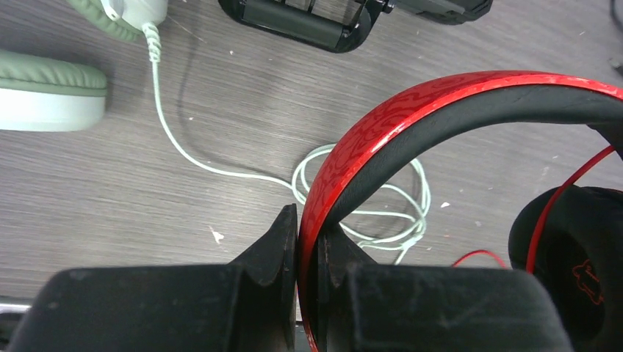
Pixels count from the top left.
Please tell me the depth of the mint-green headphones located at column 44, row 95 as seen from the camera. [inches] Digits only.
8
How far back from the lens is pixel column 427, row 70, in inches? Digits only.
14
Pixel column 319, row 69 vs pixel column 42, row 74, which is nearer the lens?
pixel column 42, row 74
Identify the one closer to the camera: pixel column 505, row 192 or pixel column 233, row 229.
pixel column 233, row 229
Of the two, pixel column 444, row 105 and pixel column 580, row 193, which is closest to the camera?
pixel column 444, row 105
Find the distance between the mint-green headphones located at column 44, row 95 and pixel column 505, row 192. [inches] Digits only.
19
